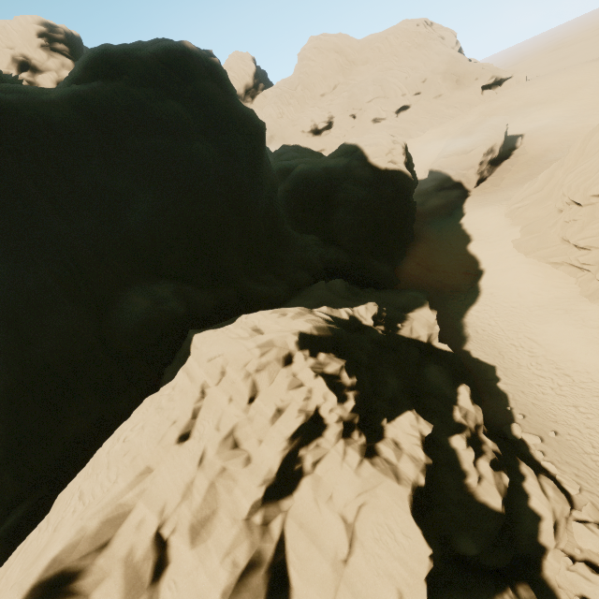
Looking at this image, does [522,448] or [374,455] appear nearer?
[374,455]

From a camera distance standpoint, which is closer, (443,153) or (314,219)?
(314,219)

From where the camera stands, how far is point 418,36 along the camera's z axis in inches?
2304

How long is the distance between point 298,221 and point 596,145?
23149mm

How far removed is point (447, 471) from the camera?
1110cm

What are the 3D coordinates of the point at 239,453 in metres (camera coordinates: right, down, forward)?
(-1.87, 4.76, 9.26)

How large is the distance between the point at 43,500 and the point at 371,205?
30.3 metres

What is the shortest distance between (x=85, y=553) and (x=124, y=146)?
20993mm

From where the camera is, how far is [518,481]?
12.2m

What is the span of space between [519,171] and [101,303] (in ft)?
148

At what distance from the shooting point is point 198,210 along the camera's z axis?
63.2 ft

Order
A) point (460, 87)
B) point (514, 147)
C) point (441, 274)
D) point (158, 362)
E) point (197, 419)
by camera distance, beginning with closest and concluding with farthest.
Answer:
point (197, 419) → point (158, 362) → point (441, 274) → point (514, 147) → point (460, 87)

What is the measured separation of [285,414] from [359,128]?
67611mm

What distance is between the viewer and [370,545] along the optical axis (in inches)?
324

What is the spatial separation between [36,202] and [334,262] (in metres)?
22.1

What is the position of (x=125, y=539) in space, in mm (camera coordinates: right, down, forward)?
(-4395, 6077, 7582)

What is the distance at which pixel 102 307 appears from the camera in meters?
17.5

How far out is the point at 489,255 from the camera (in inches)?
1057

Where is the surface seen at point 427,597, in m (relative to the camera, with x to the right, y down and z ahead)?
(3.17, 7.39, 7.42)

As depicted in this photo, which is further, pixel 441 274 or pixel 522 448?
pixel 441 274

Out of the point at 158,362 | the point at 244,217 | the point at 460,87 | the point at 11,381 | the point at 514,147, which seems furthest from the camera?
the point at 460,87

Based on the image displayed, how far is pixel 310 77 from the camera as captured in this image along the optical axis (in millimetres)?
68062

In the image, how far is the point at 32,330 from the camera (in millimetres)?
14688
